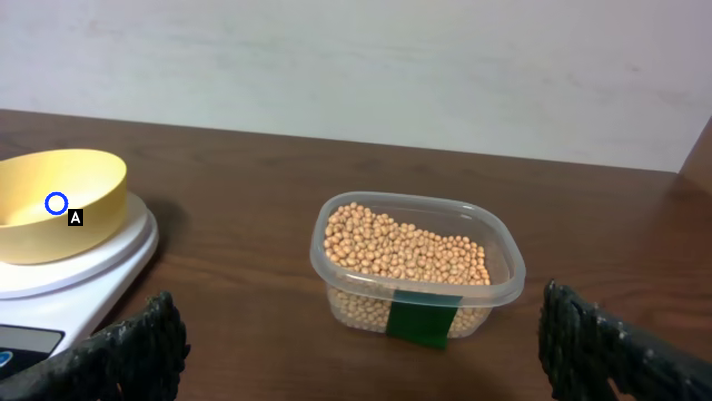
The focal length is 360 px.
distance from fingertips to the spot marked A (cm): 35.4
